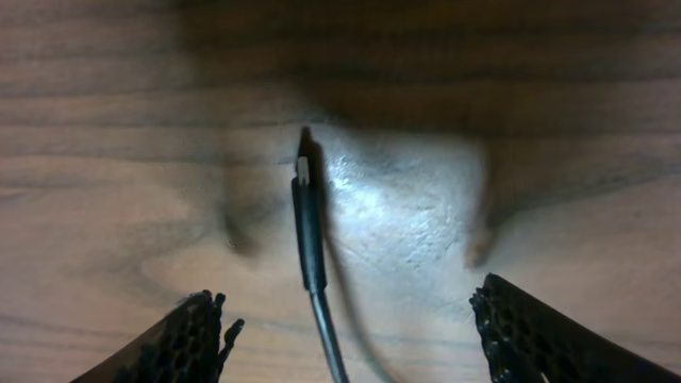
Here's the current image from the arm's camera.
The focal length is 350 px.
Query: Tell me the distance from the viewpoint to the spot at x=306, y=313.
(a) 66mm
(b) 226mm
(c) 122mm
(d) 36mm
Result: (c)
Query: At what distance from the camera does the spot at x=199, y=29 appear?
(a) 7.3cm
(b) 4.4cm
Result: (a)
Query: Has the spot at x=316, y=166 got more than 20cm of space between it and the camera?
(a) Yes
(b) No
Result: (b)
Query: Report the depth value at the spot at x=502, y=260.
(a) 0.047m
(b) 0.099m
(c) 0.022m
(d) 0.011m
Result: (b)
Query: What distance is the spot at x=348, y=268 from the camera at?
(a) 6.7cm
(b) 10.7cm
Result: (b)
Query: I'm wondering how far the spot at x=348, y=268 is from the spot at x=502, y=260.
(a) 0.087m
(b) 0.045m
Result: (b)
